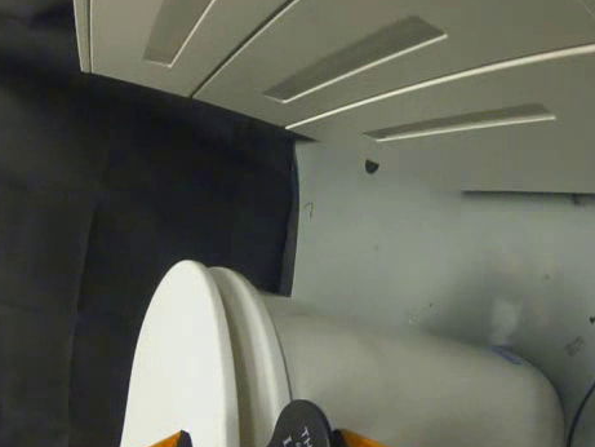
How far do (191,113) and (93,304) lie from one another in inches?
23.58

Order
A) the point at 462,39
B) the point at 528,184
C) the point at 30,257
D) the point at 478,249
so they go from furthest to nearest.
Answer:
the point at 30,257 → the point at 478,249 → the point at 528,184 → the point at 462,39

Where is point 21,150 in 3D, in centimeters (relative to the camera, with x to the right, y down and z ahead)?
(-63.4, -21.1, 82.2)

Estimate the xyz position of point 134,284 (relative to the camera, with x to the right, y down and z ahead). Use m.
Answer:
(-0.369, 0.156, 0.902)

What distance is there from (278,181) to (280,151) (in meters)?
0.103

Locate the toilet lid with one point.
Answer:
(189, 399)

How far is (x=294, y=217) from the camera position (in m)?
1.131

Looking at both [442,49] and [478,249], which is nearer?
[442,49]

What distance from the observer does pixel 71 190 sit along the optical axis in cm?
86.8

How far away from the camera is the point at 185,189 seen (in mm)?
1000

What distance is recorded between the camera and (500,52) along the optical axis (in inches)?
7.13

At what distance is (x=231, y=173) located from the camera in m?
1.071

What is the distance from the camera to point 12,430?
706 mm

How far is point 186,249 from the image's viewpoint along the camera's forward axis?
97.4cm

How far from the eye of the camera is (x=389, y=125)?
346 mm

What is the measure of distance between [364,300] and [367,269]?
5.9 cm

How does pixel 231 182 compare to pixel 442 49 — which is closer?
pixel 442 49

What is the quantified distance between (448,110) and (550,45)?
119 millimetres
